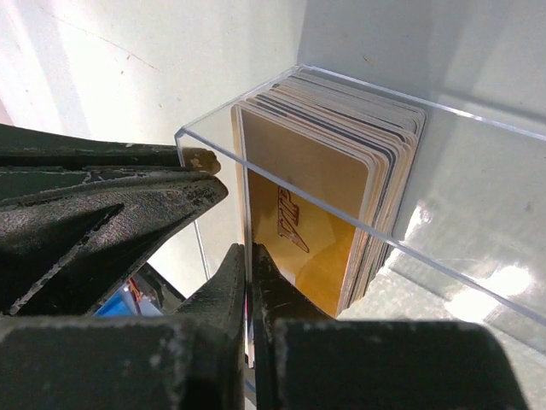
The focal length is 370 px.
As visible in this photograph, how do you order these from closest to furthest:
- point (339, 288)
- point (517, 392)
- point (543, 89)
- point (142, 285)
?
point (517, 392) < point (543, 89) < point (339, 288) < point (142, 285)

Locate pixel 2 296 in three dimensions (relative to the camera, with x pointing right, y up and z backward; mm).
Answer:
(-84, -28, -107)

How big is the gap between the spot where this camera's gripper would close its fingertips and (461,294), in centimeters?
9.3

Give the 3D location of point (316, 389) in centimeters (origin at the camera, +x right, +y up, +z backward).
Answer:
(0.4, -1.6, -3.1)

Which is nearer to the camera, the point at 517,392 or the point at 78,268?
the point at 517,392

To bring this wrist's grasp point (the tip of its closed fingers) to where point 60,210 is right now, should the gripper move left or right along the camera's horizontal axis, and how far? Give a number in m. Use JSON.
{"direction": "left", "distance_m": 0.054}

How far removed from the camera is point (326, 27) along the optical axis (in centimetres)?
13.1

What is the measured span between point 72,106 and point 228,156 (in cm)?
27.7

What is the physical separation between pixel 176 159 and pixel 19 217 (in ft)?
0.164

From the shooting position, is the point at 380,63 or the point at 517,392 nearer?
the point at 517,392

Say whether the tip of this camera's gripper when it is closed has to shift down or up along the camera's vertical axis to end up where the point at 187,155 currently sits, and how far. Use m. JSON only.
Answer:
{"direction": "up", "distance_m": 0.034}

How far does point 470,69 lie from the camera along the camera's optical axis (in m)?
0.110

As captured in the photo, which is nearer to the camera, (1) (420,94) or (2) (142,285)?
(1) (420,94)

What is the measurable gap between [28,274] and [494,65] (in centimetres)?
15.3

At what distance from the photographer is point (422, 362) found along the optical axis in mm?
33

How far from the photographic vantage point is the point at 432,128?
0.417ft

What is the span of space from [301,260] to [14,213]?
10.1 cm

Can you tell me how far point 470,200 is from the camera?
0.437ft

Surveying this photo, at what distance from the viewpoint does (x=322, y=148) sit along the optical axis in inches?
4.26

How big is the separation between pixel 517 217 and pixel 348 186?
0.062 m

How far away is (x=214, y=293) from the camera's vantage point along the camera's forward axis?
92 mm

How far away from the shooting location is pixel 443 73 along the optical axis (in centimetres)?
11.5

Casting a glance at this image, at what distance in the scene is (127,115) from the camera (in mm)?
271

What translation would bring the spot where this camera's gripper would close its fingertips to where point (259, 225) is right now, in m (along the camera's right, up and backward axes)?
(0.004, 0.009, -0.005)

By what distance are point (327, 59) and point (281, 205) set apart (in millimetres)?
57

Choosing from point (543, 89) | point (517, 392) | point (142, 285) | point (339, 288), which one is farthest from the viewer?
point (142, 285)

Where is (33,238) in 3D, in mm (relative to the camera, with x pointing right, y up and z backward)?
(-75, -11, -110)
